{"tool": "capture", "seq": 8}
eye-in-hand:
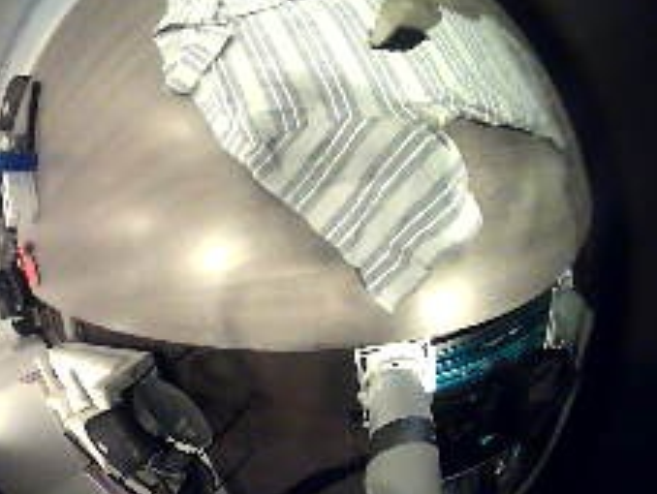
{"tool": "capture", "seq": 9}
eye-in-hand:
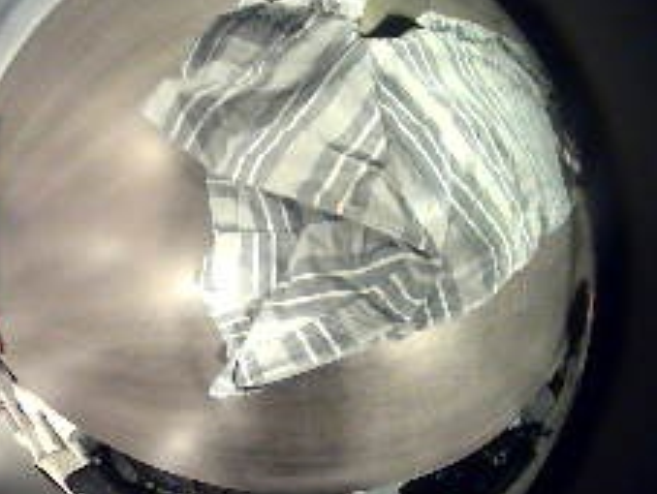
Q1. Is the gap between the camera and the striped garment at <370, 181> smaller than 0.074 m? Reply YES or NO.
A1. NO

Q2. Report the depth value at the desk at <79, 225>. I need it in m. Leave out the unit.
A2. 0.138

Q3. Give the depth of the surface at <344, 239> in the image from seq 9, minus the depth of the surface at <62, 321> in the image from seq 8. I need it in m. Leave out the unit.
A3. -0.951

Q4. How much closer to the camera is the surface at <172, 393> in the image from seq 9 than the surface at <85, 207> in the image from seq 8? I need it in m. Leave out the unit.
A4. 0.078

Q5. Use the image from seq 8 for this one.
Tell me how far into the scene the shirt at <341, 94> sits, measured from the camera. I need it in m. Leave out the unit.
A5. 0.225

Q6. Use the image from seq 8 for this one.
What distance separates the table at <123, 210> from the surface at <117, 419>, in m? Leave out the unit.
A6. 1.277

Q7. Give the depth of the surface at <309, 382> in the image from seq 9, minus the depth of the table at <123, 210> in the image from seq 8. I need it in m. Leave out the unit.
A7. -0.062

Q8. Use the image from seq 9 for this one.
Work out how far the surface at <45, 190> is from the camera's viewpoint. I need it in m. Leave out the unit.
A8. 0.120

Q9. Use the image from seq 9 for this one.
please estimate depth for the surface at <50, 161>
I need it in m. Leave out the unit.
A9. 0.119

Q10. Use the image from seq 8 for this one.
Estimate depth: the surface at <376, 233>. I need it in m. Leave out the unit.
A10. 0.236

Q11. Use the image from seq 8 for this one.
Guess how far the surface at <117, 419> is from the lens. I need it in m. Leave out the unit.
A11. 0.561

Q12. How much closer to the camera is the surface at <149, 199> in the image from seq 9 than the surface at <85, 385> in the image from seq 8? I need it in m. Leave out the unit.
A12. 0.597

